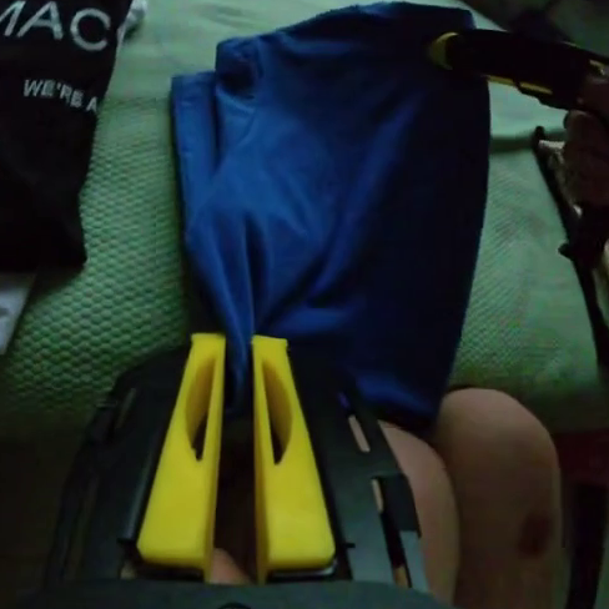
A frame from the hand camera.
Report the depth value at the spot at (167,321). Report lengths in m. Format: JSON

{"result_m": 0.274}

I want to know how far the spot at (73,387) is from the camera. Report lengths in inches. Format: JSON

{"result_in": 9.4}

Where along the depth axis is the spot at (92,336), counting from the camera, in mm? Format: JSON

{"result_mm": 249}

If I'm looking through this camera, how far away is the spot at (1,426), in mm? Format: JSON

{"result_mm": 220}

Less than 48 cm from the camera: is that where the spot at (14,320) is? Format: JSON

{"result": true}

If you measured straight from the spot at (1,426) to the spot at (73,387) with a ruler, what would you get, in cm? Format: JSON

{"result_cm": 8.9}

